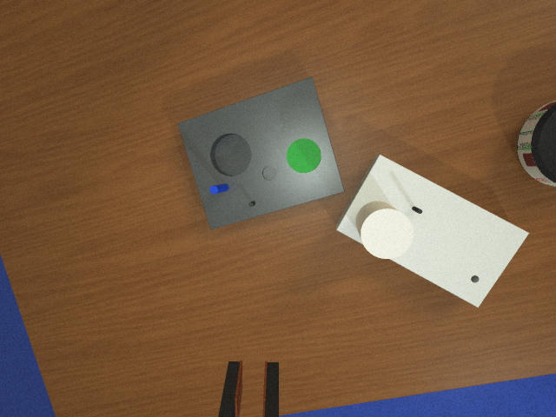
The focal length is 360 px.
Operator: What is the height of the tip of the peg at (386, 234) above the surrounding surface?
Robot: around 6.5 centimetres
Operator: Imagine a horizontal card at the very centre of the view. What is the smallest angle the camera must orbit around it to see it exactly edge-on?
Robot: around 79 deg
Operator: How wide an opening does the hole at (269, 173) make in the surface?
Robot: around 1.6 centimetres
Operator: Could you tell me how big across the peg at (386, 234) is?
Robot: around 4.2 centimetres
